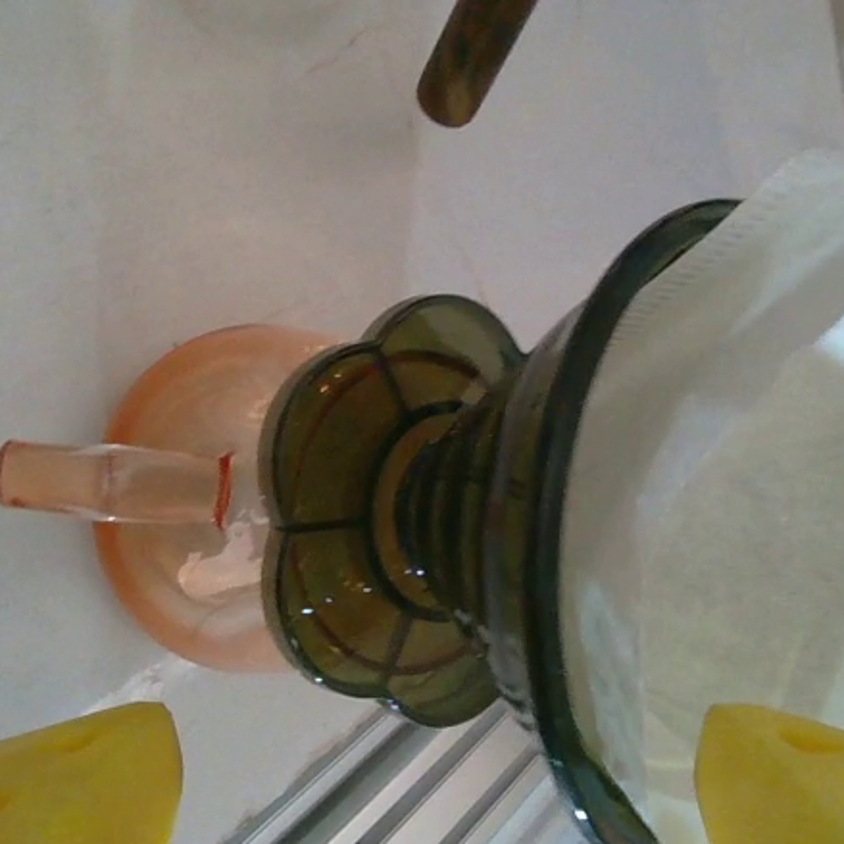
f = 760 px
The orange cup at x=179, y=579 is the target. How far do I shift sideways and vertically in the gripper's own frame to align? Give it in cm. left by 7.5, down by 5.5
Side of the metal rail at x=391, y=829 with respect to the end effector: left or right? left
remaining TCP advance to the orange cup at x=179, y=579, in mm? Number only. 114
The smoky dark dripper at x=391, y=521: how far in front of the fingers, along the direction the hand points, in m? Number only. 0.070
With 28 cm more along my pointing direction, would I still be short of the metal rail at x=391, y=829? No
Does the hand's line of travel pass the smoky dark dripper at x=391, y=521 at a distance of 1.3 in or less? Yes
